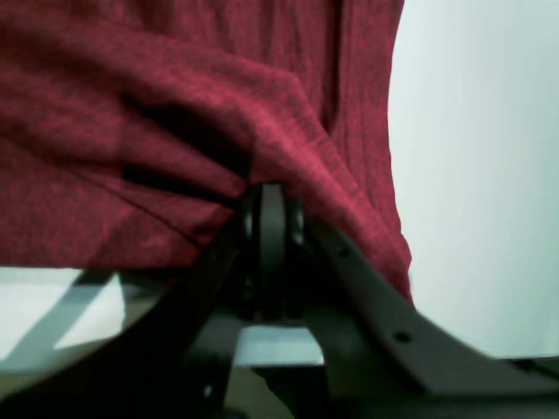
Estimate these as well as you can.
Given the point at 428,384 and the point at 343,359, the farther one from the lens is the point at 343,359.
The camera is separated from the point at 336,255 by 80 mm.
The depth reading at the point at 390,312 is 62 mm.
